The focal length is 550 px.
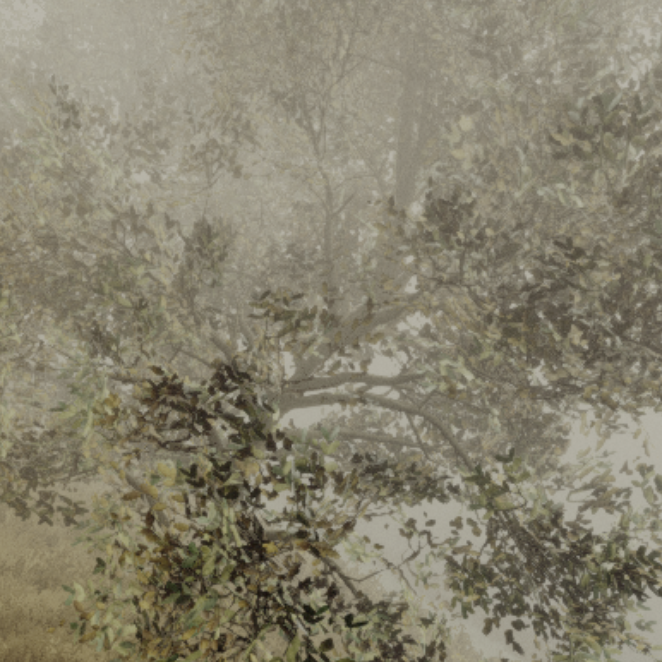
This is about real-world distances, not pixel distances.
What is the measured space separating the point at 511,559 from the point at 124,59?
13.9m

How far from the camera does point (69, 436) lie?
6.46 meters

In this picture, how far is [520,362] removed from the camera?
16.3ft

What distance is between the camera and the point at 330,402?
7.61 metres

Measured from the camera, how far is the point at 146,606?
3.77 metres

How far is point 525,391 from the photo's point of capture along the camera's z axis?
16.8 feet

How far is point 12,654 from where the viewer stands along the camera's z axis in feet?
18.0

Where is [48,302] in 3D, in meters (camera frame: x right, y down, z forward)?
(-3.81, -0.34, 7.31)

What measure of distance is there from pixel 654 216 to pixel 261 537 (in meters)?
3.99

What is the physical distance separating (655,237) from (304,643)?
5.17m

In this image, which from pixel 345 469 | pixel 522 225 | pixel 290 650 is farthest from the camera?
pixel 345 469

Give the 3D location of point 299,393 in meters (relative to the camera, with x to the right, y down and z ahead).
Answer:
(-0.33, 0.66, 5.44)

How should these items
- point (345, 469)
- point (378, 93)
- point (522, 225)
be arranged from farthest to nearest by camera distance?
point (345, 469)
point (378, 93)
point (522, 225)

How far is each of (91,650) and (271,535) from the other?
99.1 inches

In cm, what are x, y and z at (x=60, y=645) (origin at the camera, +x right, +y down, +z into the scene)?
(-318, 370, 588)

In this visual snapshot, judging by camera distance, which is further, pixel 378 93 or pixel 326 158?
pixel 326 158

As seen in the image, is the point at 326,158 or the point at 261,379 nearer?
the point at 261,379

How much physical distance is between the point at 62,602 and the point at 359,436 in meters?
4.95

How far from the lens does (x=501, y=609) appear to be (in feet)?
20.3

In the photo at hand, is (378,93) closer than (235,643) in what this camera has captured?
No

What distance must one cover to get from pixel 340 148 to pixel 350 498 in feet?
19.1

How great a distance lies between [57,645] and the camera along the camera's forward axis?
231 inches

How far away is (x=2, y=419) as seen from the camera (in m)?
5.96
